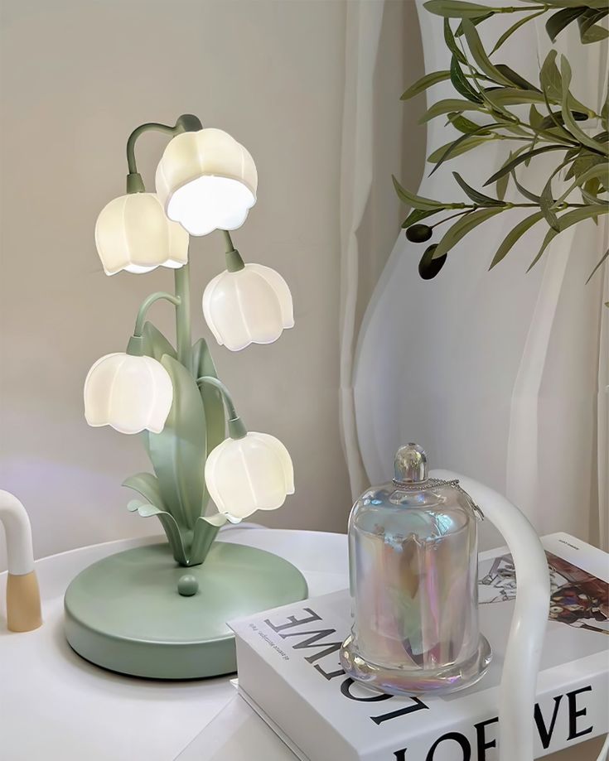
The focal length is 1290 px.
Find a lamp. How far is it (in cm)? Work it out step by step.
Location: (185, 425)
Edges: (176, 677), (197, 118)
Size in pixels = sqrt((197 - 176)**2 + (677 - 118)**2) = 559 px
True size ~ 40.8 cm
Depth = focal length * true size / size in pixels = 1290 * 40.8 / 559 = 94.2 cm
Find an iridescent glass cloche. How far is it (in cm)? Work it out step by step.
Location: (415, 583)
Edges: (413, 444), (418, 692)
Size in pixels = sqrt((418 - 413)**2 + (692 - 444)**2) = 248 px
True size ~ 14.7 cm
Depth = focal length * true size / size in pixels = 1290 * 14.7 / 248 = 76.5 cm
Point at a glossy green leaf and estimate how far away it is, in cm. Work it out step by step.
Location: (181, 447)
Edges: (175, 359), (181, 525)
Size in pixels = sqrt((181 - 175)**2 + (525 - 359)**2) = 166 px
True size ~ 12.8 cm
Depth = focal length * true size / size in pixels = 1290 * 12.8 / 166 = 99.5 cm
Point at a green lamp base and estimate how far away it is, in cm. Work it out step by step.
Location: (169, 618)
Edges: (66, 629), (305, 581)
Size in pixels = sqrt((305 - 66)**2 + (629 - 581)**2) = 244 px
True size ~ 17.9 cm
Depth = focal length * true size / size in pixels = 1290 * 17.9 / 244 = 94.6 cm
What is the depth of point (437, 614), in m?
0.757
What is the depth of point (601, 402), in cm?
98.1
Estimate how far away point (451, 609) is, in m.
0.760
